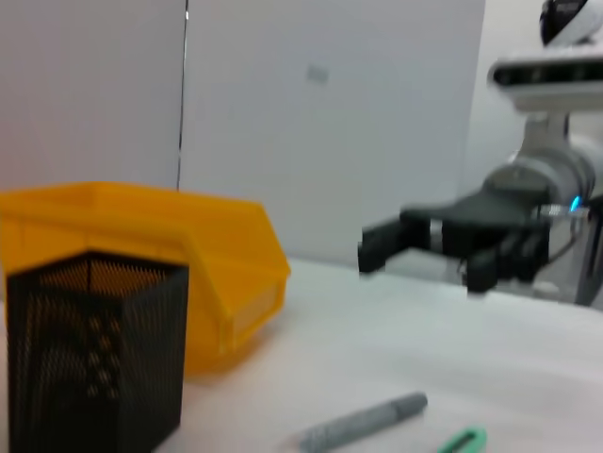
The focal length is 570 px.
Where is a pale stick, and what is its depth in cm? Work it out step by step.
Location: (367, 423)
Edges: (358, 412), (367, 435)
Apparent size = √((367 − 358)² + (435 − 412)²) = 25 px
Actual size ≈ 1.6 cm
Depth = focal length × actual size ÷ apparent size = 570 × 1.6 ÷ 25 = 36.5 cm
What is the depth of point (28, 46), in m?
0.557
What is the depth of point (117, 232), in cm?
42.8
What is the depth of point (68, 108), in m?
0.621
